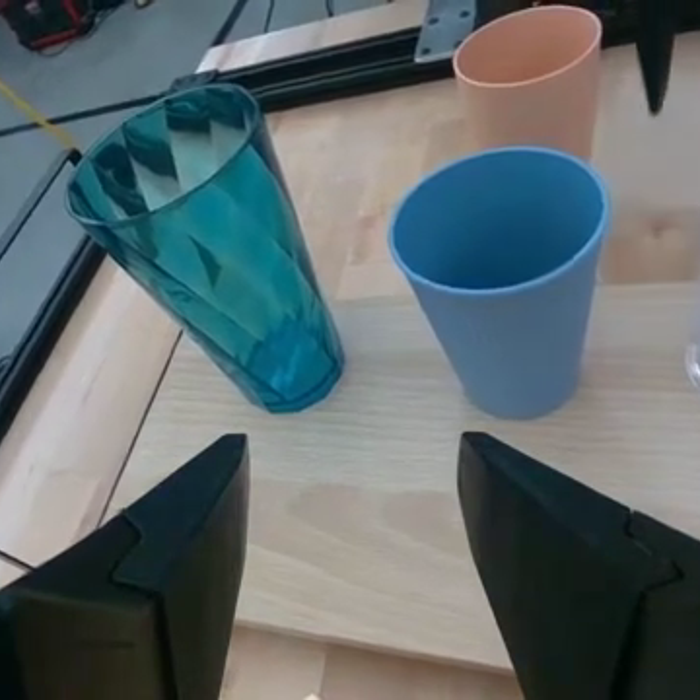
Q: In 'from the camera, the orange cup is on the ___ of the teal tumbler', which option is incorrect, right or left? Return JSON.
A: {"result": "left"}
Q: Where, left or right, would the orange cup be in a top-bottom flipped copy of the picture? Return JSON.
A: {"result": "right"}
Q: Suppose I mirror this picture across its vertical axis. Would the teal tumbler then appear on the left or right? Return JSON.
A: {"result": "right"}
